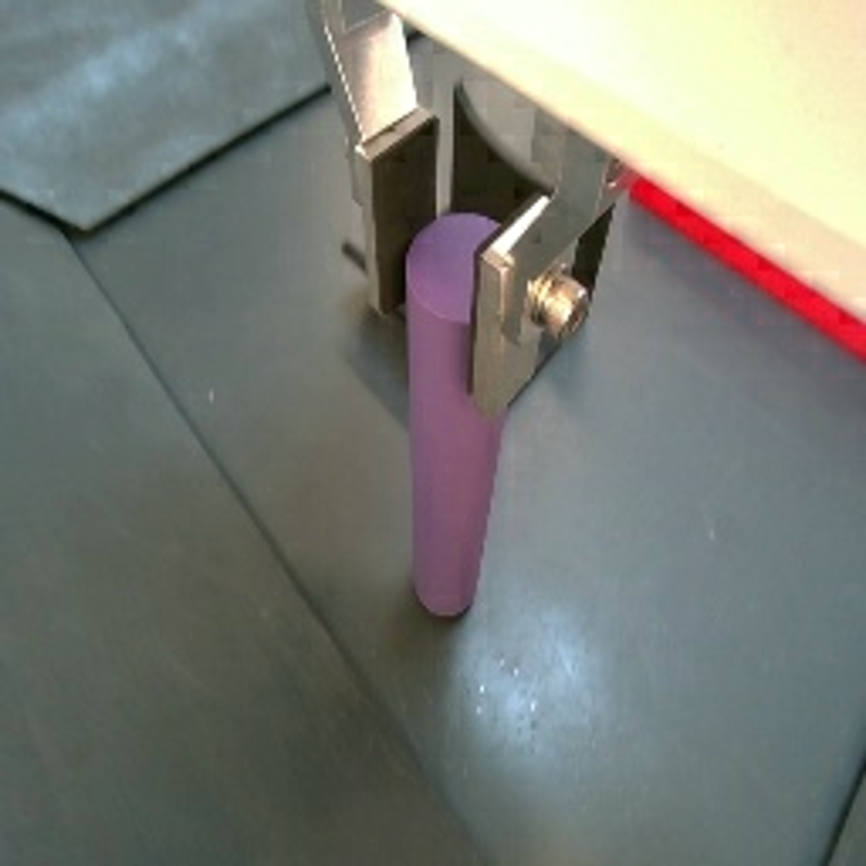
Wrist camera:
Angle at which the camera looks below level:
55°
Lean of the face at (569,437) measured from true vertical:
90°
